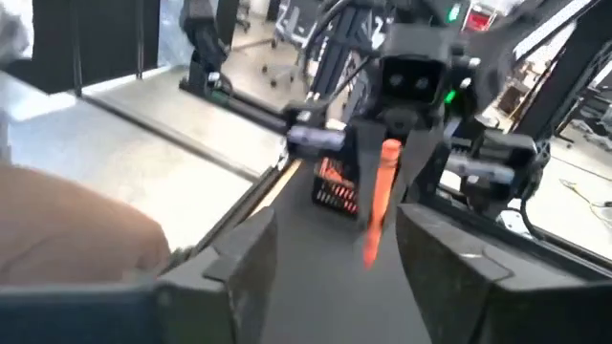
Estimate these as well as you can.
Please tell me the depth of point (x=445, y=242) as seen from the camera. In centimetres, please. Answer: 7.6
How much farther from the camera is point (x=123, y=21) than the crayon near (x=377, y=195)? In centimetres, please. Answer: 185.5
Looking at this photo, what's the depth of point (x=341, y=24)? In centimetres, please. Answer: 48.1
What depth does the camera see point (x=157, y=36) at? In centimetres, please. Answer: 237.0
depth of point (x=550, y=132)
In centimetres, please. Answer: 46.9
